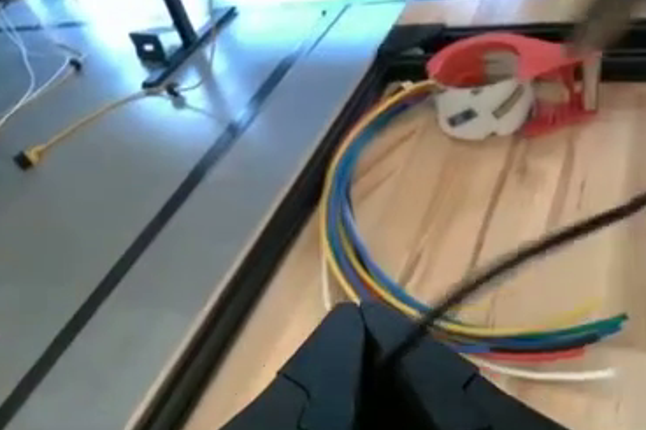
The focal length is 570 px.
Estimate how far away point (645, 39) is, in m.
0.50
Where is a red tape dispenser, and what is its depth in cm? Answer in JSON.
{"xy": [516, 85], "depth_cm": 45.0}
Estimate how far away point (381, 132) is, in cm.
53.6
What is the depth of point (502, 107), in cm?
46.0
